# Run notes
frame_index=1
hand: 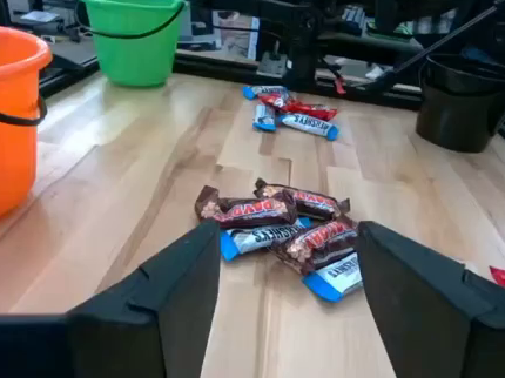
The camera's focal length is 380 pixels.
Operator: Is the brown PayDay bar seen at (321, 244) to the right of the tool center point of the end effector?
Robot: Yep.
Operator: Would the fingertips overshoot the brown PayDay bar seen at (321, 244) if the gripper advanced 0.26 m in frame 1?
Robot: Yep.
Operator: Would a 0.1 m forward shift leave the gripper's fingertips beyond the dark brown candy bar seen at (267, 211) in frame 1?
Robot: Nope.
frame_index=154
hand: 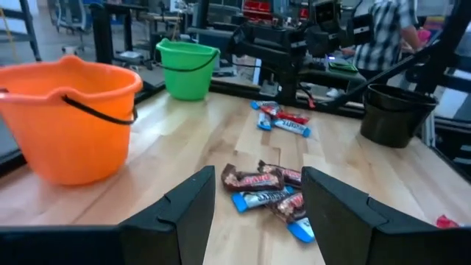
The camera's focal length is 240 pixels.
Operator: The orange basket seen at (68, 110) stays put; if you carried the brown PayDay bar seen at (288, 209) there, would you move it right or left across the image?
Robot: left
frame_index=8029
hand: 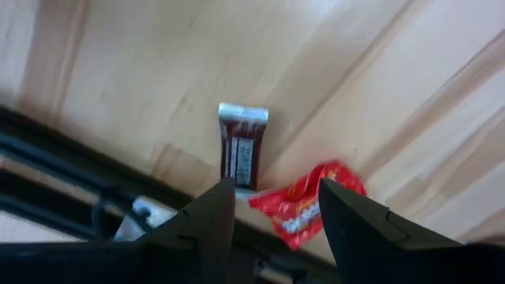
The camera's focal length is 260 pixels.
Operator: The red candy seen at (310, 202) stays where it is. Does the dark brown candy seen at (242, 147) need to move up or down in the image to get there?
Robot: down
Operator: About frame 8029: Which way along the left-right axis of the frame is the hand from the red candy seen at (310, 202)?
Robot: left
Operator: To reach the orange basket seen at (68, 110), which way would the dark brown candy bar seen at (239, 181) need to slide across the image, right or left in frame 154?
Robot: left
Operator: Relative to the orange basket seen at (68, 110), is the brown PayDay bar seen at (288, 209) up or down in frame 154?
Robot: down
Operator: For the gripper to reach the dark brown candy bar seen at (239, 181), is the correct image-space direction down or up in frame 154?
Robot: down
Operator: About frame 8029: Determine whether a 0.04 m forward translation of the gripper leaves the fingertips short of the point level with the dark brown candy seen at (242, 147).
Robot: Yep.
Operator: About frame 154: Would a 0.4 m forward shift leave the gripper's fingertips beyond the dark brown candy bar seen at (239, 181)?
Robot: Yep.
